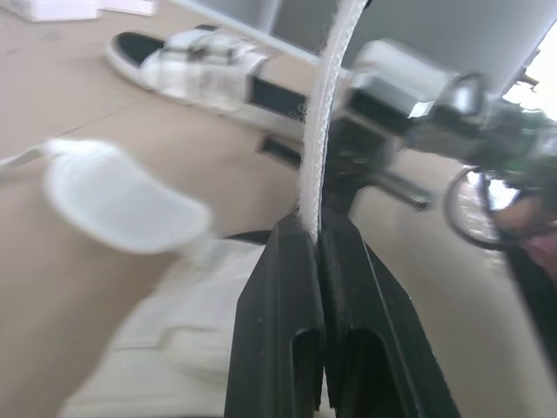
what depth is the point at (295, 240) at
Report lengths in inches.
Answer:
Roughly 2.8 inches from the viewpoint.
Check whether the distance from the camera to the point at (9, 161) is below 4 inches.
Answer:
nope
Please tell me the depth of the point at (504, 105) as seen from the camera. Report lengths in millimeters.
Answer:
I'd say 267 millimeters.
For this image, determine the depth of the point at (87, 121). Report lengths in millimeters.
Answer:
It's about 266 millimeters away.
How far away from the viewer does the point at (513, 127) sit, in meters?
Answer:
It's roughly 0.269 meters from the lens.
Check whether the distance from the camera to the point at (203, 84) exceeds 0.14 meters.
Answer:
yep
